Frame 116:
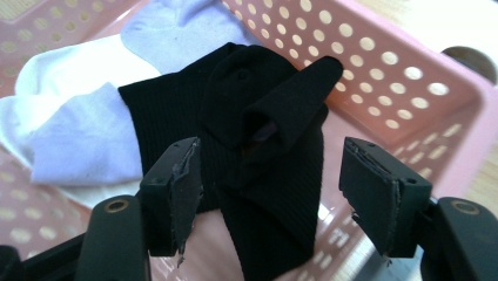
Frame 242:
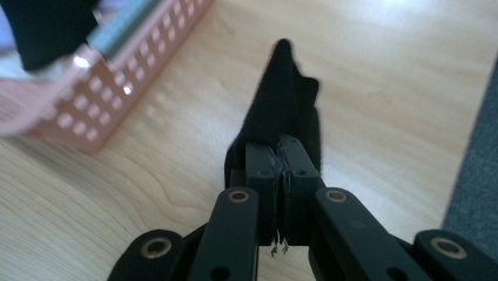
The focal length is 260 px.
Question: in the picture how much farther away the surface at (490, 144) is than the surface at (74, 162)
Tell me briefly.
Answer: by 0.618 m

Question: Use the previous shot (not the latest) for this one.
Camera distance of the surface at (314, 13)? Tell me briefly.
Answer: 0.159 m from the camera.

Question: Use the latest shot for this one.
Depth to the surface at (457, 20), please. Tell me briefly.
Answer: 0.244 m from the camera.

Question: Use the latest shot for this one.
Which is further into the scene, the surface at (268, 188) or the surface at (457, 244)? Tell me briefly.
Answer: It's the surface at (268, 188).

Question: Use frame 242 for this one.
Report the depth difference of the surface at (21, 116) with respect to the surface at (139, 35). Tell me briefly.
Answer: Estimated -0.033 m.

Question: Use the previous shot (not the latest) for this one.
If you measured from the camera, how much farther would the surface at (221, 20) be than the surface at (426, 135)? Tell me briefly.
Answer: The surface at (221, 20) is farther by 0.071 m.

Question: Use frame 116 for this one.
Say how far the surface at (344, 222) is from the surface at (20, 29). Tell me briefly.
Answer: That's roughly 0.279 m.

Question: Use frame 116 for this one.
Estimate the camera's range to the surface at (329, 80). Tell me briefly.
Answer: Estimated at 0.166 m.

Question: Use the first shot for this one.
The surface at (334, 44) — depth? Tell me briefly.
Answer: I'd estimate 0.165 m.

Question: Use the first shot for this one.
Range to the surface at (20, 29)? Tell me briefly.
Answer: 0.198 m.

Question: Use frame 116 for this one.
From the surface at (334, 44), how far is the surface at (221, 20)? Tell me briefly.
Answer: Around 0.106 m.

